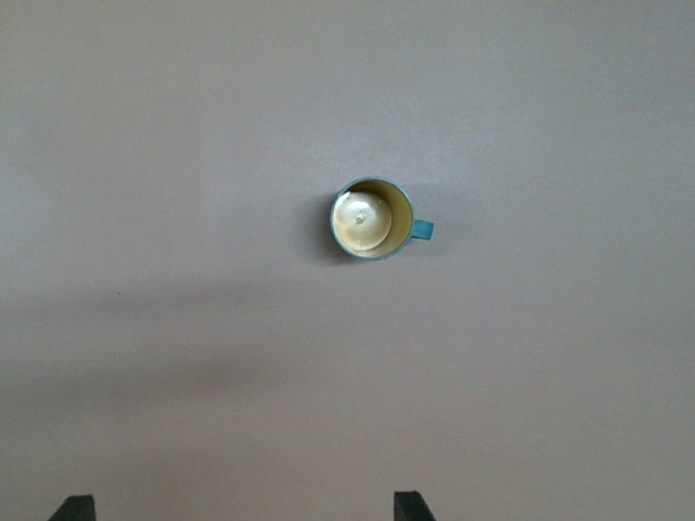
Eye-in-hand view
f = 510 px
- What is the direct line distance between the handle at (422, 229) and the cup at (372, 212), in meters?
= 0.062
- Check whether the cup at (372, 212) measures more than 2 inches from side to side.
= yes
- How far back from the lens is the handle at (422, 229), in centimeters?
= 55.8
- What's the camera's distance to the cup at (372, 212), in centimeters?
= 58.6
